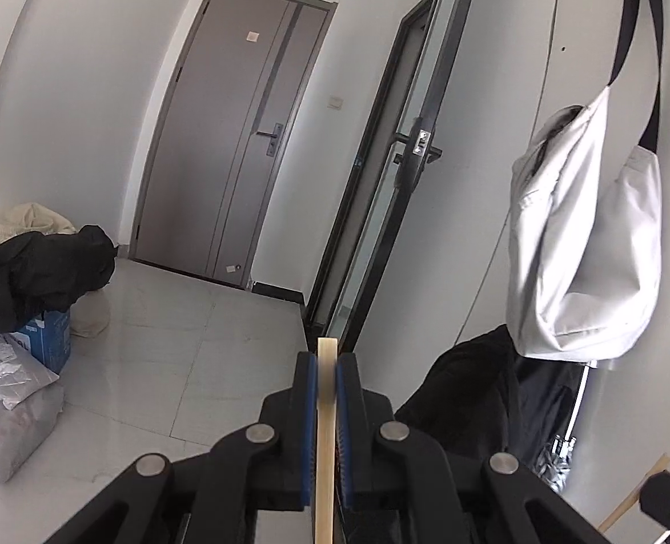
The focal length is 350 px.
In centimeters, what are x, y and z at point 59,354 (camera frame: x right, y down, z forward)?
(-92.1, 27.3, 88.8)

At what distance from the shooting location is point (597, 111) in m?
0.267

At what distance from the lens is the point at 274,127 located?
2.046 m

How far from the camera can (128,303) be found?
1573 mm

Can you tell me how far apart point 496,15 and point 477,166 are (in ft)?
1.564

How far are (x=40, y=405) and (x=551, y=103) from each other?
1.392 metres

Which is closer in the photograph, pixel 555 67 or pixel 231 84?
pixel 555 67

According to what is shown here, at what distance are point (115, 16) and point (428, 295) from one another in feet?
5.316

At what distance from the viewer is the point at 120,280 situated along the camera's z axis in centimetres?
176.6

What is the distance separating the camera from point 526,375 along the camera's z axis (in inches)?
13.64

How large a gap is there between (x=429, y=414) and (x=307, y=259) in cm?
191.7

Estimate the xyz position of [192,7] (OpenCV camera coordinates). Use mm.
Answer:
(-890, -1698, 1637)

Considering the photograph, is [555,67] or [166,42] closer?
[555,67]

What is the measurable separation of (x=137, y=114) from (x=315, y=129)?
3.638 feet

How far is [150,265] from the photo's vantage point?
7.007 feet

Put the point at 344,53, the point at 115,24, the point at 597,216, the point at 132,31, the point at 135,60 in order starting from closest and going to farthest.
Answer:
the point at 597,216 < the point at 115,24 < the point at 132,31 < the point at 135,60 < the point at 344,53

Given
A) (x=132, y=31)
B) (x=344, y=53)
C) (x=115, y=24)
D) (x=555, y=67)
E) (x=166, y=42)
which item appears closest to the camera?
(x=555, y=67)

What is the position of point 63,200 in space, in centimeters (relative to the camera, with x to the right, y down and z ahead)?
(-117.3, -32.2, 117.2)

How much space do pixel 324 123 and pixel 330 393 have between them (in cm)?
219.4

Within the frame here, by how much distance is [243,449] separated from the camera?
2.79 inches

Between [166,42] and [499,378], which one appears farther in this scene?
[166,42]

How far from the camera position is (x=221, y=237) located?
2212 mm

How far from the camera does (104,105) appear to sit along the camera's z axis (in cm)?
125.2
